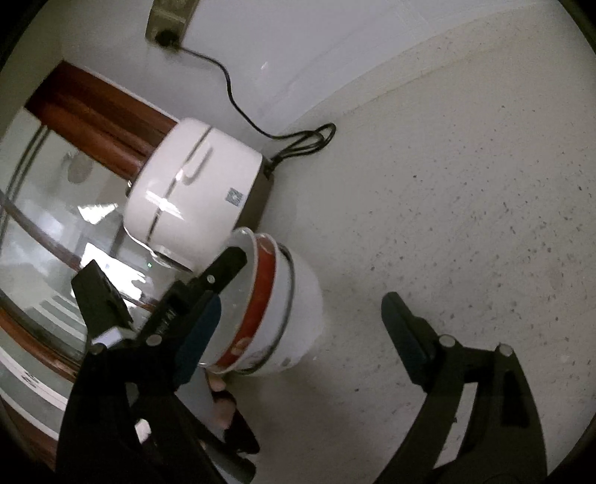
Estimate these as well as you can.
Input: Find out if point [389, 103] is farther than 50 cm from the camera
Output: No.
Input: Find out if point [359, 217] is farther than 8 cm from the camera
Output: Yes.
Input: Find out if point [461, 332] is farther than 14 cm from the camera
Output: No.
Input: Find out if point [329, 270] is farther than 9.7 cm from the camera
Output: Yes.
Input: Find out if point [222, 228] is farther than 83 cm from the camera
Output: No.
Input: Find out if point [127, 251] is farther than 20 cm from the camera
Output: Yes.
